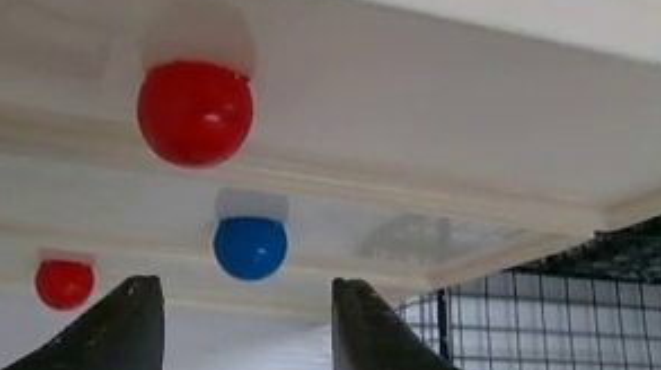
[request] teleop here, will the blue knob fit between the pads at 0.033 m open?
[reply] Yes.
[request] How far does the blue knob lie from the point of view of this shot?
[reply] 0.224 m.
